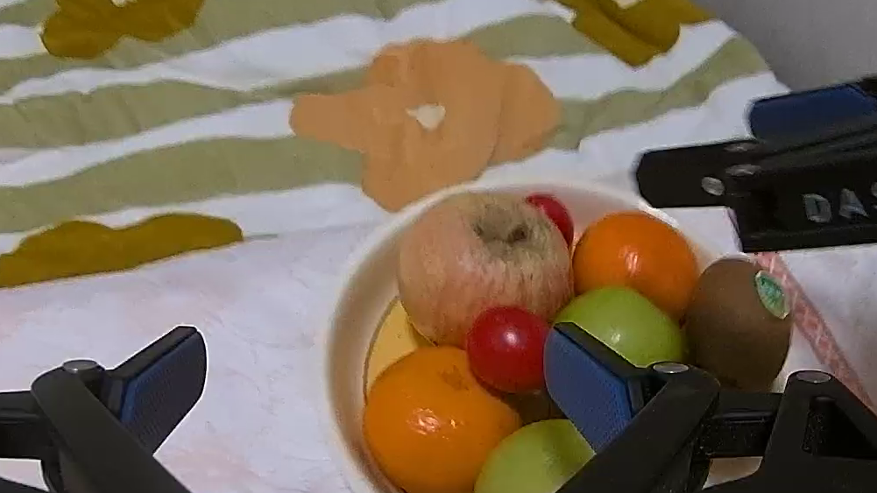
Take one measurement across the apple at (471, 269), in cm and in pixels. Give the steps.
Actual size: about 7.3 cm
Edge pixels: (397, 293), (569, 238)
Size in the image = sqrt((569 - 397)^2 + (293 - 238)^2) = 181 px
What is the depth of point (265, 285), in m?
0.316
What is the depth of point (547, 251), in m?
0.247
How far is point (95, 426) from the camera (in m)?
0.082
